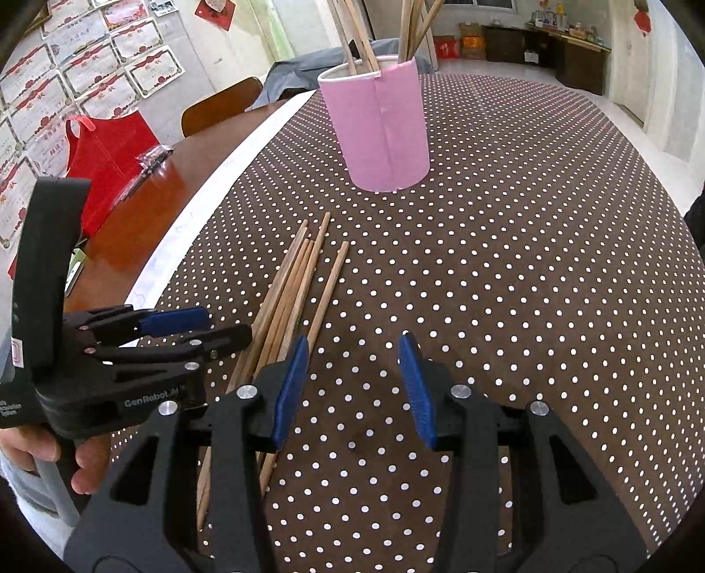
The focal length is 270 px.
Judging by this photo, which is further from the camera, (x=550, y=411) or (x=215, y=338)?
(x=215, y=338)

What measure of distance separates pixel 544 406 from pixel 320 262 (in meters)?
0.175

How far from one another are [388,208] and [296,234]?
8.2cm

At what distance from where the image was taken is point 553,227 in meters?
0.169

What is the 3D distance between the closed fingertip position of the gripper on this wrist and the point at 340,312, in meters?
0.050

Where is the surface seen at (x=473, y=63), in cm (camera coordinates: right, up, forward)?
(171.2, 294.1, 271.5)

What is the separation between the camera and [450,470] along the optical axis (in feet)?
0.341

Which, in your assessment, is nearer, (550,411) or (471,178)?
(550,411)

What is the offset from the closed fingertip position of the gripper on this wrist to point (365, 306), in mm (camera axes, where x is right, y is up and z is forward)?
(7, 14, 46)

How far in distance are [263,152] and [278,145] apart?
0.025 meters

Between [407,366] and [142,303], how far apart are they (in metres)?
0.297

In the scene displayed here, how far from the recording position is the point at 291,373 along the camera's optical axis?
9.2 centimetres

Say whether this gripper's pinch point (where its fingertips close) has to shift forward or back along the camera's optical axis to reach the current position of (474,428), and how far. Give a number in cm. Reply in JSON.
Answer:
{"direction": "back", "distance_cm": 7.0}

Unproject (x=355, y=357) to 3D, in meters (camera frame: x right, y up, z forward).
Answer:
(0.002, -0.051, 0.156)

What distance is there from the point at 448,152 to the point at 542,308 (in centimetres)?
18.7

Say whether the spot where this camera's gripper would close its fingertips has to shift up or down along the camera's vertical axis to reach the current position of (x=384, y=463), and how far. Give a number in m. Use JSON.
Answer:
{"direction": "down", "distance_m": 0.063}

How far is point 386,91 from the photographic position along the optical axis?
16.1 centimetres

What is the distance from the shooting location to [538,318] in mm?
137

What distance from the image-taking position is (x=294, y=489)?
114mm

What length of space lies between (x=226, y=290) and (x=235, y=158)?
0.270 m

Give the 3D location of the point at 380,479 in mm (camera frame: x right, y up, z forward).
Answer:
(14, -108, 110)

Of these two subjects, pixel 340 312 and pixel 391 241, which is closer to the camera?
pixel 340 312

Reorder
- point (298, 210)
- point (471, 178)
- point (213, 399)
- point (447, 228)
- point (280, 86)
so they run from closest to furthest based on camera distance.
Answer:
point (213, 399)
point (447, 228)
point (471, 178)
point (298, 210)
point (280, 86)

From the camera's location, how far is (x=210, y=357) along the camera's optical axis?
133 millimetres

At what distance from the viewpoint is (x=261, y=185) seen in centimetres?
30.5

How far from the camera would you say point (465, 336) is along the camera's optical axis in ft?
0.476

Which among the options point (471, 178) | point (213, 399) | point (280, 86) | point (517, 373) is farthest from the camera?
point (280, 86)
